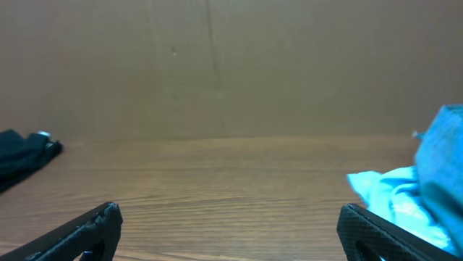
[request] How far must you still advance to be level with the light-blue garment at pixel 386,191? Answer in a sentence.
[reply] In the pointing direction, the distance still to close between the jaws and the light-blue garment at pixel 386,191 is 209 mm.
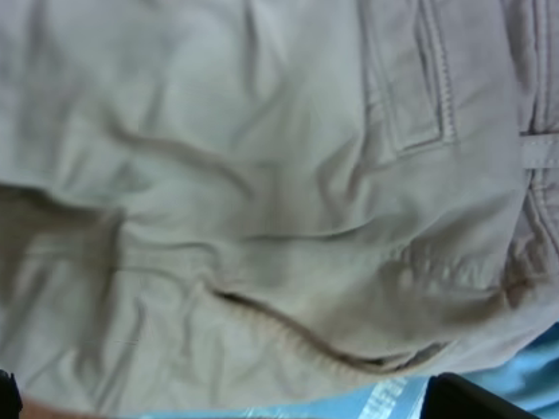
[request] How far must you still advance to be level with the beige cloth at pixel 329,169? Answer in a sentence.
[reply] In the pointing direction, the distance still to close between the jaws and the beige cloth at pixel 329,169 is 104 mm.
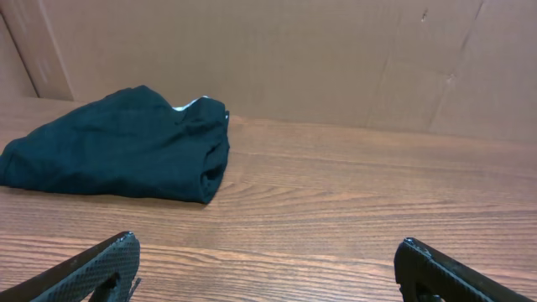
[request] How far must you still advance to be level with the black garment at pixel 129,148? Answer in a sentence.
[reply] In the pointing direction, the distance still to close between the jaws and the black garment at pixel 129,148 is 280 mm.
